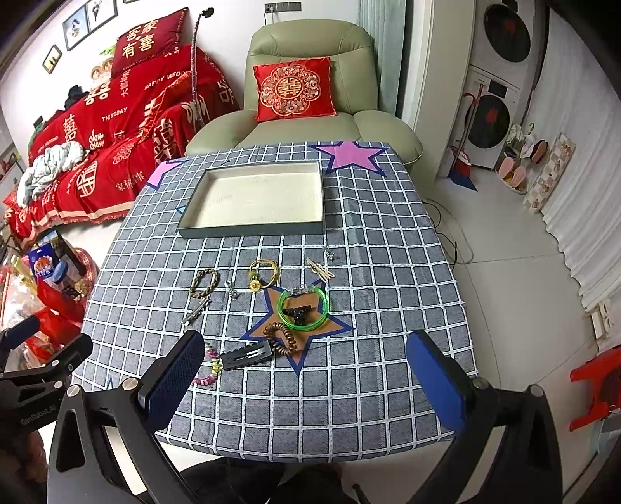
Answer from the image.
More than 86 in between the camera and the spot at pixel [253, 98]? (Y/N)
N
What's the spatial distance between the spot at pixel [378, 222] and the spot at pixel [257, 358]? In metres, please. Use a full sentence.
In the real scene, the spot at pixel [378, 222] and the spot at pixel [257, 358] are separated by 0.336 m, point to point.
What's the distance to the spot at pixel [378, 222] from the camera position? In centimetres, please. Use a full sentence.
In this image, the depth of the spot at pixel [378, 222] is roughly 45.7 cm.
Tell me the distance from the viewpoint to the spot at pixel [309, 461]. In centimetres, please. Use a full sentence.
The spot at pixel [309, 461] appears at a camera distance of 23.5 cm.
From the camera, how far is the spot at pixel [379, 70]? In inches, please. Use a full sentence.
From where the picture was taken, the spot at pixel [379, 70] is about 38.4 in away.
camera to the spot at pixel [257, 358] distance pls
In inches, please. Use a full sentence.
From the lens, the spot at pixel [257, 358] is about 12.2 in away.
